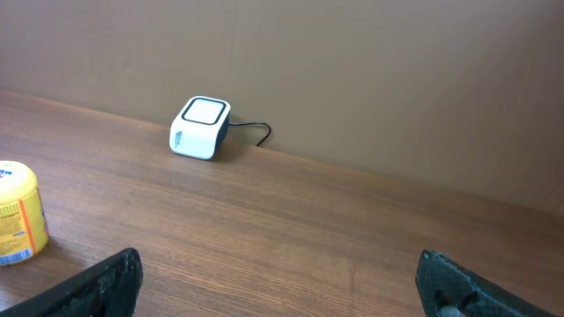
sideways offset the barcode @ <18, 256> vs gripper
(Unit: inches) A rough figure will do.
10 in left.
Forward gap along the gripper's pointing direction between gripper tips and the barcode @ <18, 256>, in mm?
139 mm.
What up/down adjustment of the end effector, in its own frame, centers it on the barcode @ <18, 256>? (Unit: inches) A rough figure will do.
5 in down.
